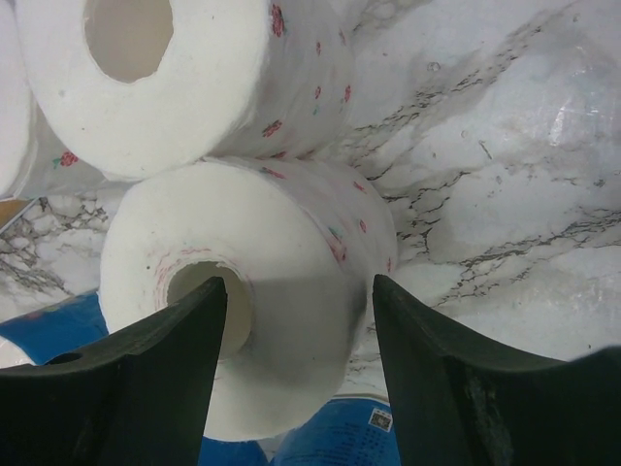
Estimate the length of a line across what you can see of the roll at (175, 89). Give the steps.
True size ≈ 14.8 cm
Opposite edges: (33, 89), (352, 89)
Size in pixels = 352 - 33 = 319 px
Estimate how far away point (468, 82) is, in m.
0.199
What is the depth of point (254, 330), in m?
0.135
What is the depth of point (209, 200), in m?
0.132
